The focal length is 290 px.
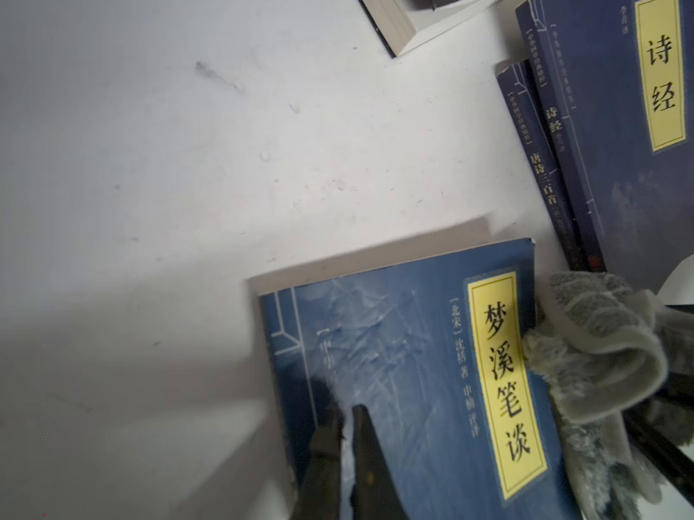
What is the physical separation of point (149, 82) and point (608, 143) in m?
0.240

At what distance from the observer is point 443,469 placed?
0.118m

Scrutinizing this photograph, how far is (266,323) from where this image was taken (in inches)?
3.80

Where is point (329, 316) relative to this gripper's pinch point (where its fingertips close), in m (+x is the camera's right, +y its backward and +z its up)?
(-0.005, -0.005, 0.031)

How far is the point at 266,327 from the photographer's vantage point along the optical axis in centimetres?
9.6

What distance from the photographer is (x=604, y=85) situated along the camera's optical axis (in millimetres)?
178

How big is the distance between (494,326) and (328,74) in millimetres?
128

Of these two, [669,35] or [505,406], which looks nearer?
[505,406]

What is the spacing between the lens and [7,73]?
0.078 metres

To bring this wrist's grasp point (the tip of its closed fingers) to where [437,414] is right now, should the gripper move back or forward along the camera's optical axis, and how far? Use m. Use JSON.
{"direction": "forward", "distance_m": 0.022}

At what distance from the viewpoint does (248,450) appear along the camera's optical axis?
10.1 centimetres

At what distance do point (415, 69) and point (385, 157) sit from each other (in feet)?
0.173

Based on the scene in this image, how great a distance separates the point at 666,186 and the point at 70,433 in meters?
0.323

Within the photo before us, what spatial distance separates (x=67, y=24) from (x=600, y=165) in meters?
0.252

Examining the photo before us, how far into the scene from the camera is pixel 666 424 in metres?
0.147

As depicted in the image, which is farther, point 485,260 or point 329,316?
point 485,260

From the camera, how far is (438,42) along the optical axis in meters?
0.160

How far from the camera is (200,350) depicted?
0.095 m

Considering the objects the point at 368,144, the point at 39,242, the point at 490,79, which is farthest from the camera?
the point at 490,79

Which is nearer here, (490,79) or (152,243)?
(152,243)

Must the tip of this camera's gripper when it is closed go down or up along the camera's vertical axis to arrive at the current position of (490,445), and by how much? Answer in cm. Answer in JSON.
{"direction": "down", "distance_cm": 2.7}

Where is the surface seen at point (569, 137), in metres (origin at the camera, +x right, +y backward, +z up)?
(0.130, -0.171, 0.067)

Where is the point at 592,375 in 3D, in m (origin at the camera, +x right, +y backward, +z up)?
(0.108, -0.130, -0.048)

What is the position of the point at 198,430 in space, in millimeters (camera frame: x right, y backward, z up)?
(-48, -94, -51)

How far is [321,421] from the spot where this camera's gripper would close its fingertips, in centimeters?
0.8

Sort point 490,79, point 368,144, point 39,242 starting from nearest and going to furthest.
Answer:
1. point 39,242
2. point 368,144
3. point 490,79

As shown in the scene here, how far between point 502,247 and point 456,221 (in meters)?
0.025
